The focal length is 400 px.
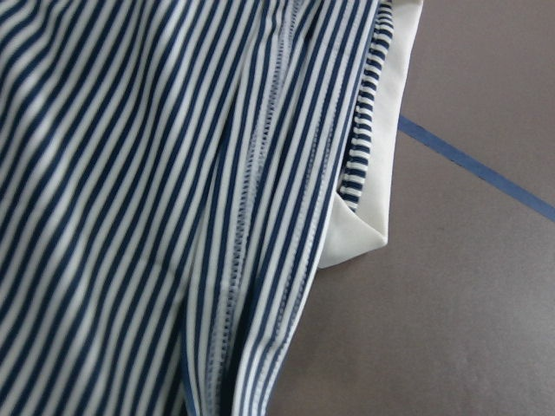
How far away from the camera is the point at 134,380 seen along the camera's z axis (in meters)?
0.147

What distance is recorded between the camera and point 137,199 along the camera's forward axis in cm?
16.1

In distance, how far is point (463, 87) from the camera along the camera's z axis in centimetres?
26.1

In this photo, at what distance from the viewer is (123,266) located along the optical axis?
0.155m

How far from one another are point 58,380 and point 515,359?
224 mm

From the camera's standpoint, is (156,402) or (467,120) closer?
(156,402)

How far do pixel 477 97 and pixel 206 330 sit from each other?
226mm

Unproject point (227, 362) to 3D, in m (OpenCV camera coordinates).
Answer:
(-0.020, 0.061, 0.157)

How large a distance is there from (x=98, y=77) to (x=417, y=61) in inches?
7.34

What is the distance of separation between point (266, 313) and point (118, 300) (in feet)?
0.188

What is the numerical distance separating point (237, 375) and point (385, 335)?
0.079 m

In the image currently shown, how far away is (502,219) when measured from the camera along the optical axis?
0.244 m

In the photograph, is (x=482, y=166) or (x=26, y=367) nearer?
(x=26, y=367)

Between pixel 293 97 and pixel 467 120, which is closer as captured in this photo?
pixel 293 97

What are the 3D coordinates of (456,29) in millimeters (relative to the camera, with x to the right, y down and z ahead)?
(121, -121, 273)

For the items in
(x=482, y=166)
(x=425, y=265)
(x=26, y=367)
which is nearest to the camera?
(x=26, y=367)

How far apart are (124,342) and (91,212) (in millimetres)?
51

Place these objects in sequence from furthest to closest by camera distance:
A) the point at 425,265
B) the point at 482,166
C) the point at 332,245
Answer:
the point at 482,166 > the point at 425,265 > the point at 332,245

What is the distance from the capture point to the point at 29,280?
5.60 inches

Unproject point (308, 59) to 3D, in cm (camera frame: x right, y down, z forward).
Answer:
(1.5, -7.3, 19.9)

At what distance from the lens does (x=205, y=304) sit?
6.22 inches

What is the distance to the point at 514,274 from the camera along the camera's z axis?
0.236 m

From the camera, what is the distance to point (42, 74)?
162 millimetres
